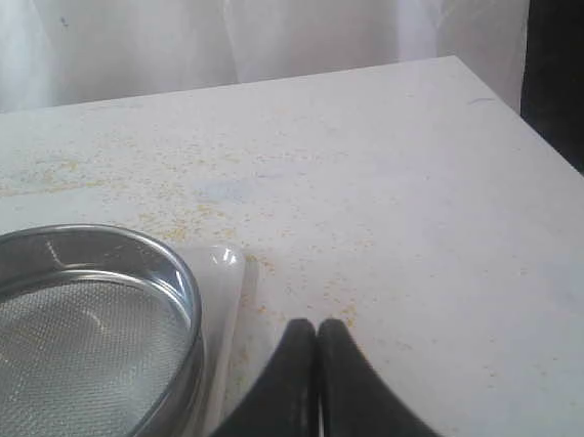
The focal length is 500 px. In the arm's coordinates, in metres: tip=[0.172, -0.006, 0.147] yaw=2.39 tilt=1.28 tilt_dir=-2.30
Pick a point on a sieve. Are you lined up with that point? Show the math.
Sieve: pixel (77, 349)
Spot straight below the gripper: below the image
Offset right in the image ≈ -0.154 m
Offset up in the image ≈ 0.133 m
Image right, in the arm's axes = (cos(yaw), sin(yaw)) = (cos(2.39), sin(2.39)) = (-0.731, 0.683)
Image up, in the arm's axes = (-sin(yaw), cos(yaw)) = (-0.683, -0.731)
Move = offset right · image right + offset up · image up = -0.154 · (-0.731, 0.683) + 0.133 · (-0.683, -0.731) = (0.022, -0.202) m
Goal = tip + move = (0.172, -0.006) + (0.022, -0.202) = (0.194, -0.208) m
Length of the move = √(0.022² + (-0.202)²) = 0.203 m
Lined up (within 0.02 m)? 0.203 ≥ 0.02, so no
